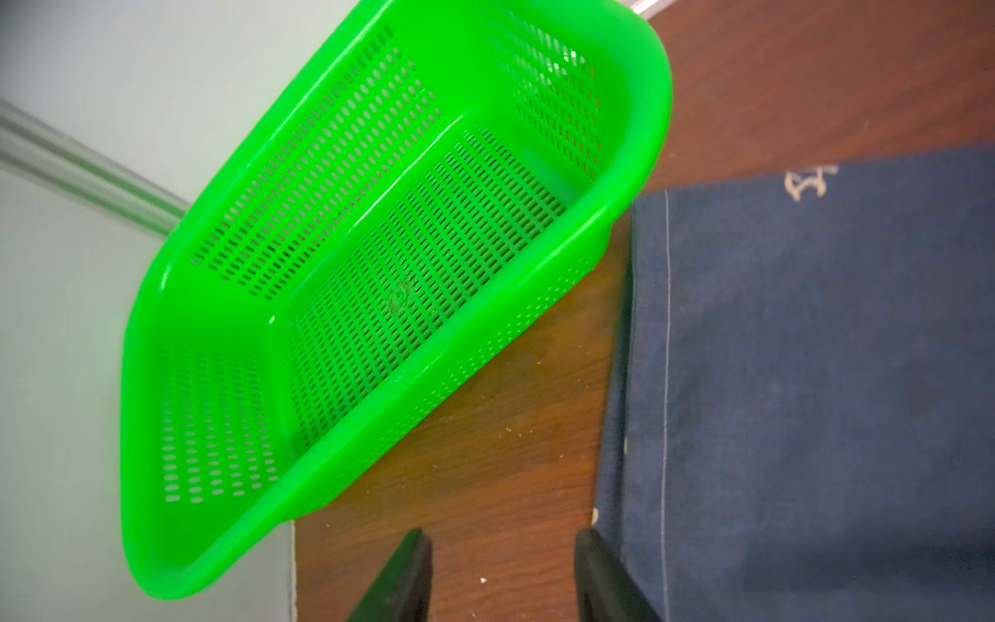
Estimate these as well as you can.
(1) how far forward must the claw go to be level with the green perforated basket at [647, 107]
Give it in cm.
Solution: 8.6
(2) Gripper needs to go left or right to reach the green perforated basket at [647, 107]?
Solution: right
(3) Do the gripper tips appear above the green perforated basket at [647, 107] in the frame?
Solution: no
